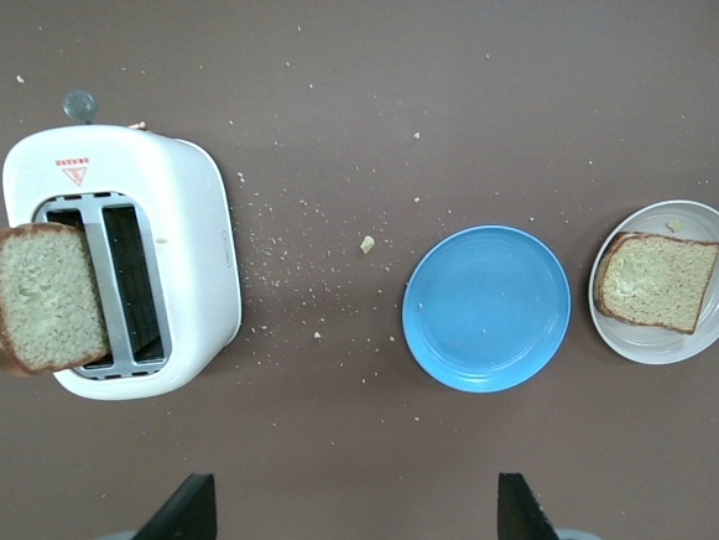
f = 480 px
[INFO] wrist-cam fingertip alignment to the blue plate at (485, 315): Right: 12.5 cm, up: 1.1 cm.
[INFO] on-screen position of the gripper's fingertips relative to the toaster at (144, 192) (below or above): Below.
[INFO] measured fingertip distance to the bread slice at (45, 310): 29.2 cm.
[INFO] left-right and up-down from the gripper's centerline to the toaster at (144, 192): Left: 17.8 cm, up: 12.9 cm.
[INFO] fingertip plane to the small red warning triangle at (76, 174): 20.6 cm.
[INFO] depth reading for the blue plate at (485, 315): 57.3 cm.
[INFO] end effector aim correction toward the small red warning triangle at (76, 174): Left: 22.6 cm, up: 14.2 cm.
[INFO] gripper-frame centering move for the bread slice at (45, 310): Left: 23.2 cm, up: 4.2 cm.
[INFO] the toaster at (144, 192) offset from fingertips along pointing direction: 21.3 cm.
